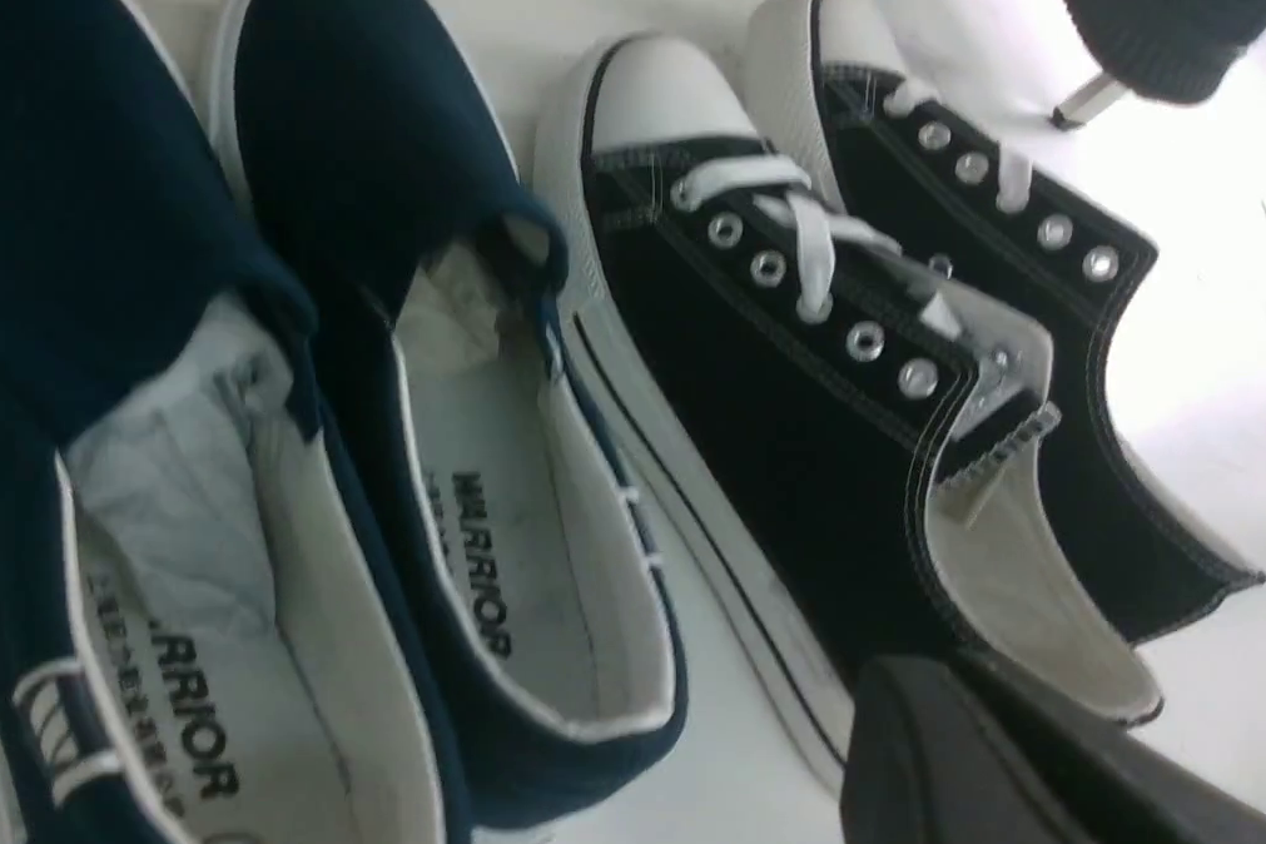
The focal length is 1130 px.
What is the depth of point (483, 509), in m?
0.31
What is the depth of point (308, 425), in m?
0.24
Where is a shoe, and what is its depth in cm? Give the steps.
Location: (827, 423)
Opposite edges: (664, 505), (1002, 304)
Apparent size = √((1002 − 664)² + (505 − 304)²) = 393 px
True size ≈ 11.5 cm
Depth = focal length × true size / apparent size = 1130 × 11.5 / 393 = 33.1 cm
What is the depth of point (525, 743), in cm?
22.9
